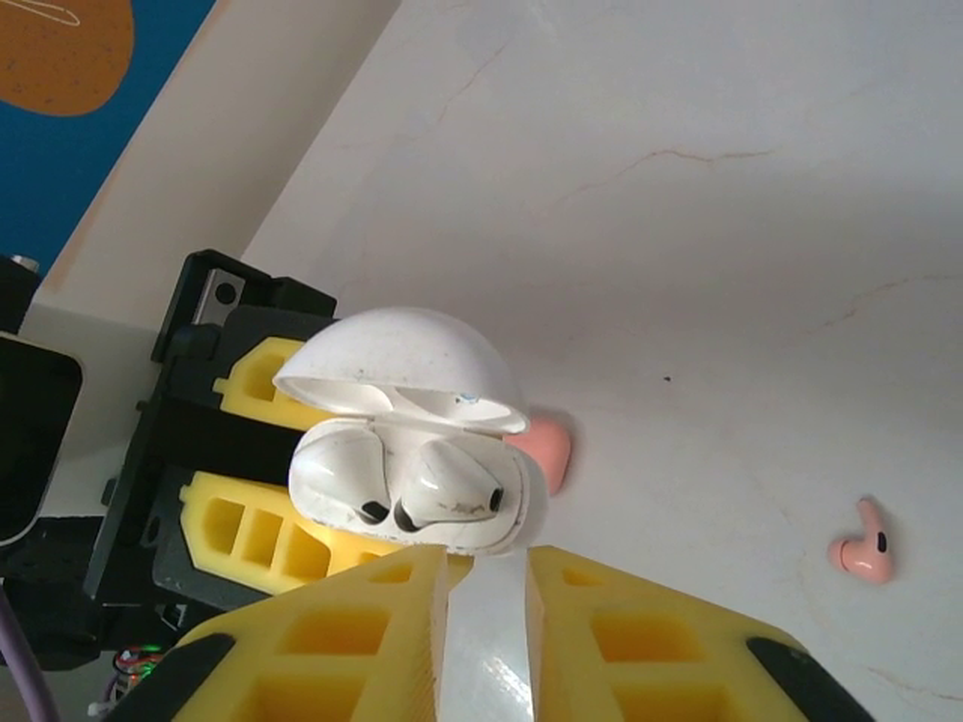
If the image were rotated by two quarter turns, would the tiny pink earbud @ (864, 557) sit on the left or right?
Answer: left
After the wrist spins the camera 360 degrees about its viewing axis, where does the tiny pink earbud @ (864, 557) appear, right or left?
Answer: right
